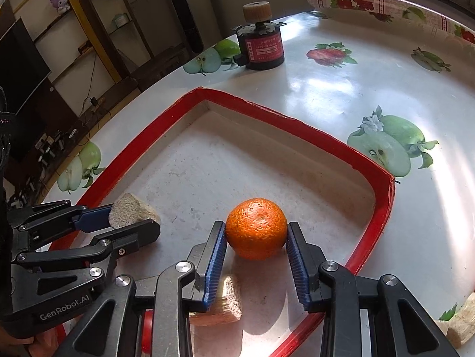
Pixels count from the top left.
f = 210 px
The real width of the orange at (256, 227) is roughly 34 mm.
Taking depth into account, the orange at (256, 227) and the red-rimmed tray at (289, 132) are 83 mm apart.
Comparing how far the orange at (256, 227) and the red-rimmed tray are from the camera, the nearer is the orange.
